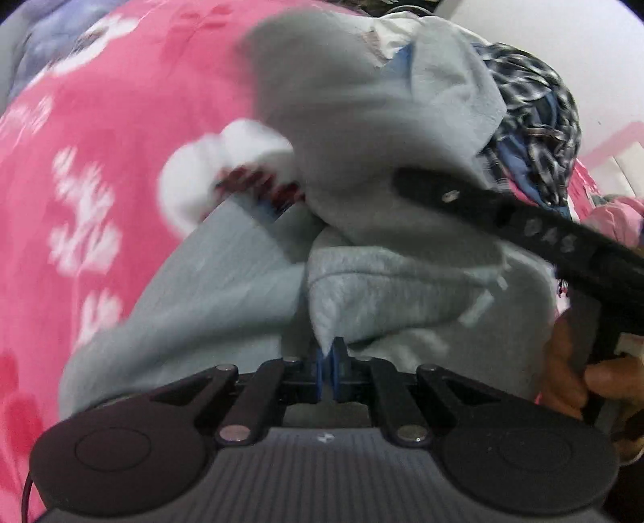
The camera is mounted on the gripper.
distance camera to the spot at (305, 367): 10.8 cm.
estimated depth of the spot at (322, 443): 5.8 cm.
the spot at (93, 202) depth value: 21.7 cm.
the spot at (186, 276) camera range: 18.3 cm.
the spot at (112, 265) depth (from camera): 20.2 cm.
